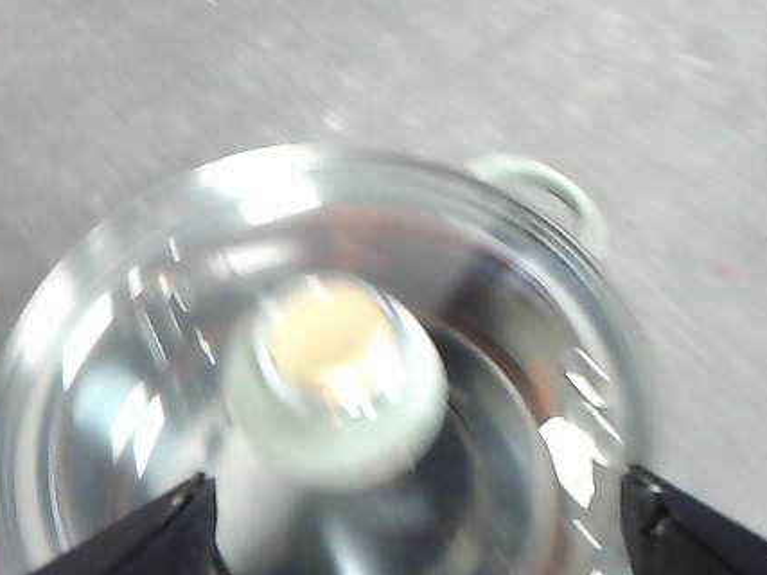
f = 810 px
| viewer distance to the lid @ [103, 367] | 32.2 centimetres |
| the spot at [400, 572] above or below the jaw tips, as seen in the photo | Below |
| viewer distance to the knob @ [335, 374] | 24.5 centimetres |
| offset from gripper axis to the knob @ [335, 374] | Left 2.5 centimetres, then down 2.6 centimetres |
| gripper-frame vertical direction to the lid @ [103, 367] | Down |
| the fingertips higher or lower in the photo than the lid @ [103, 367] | Lower |
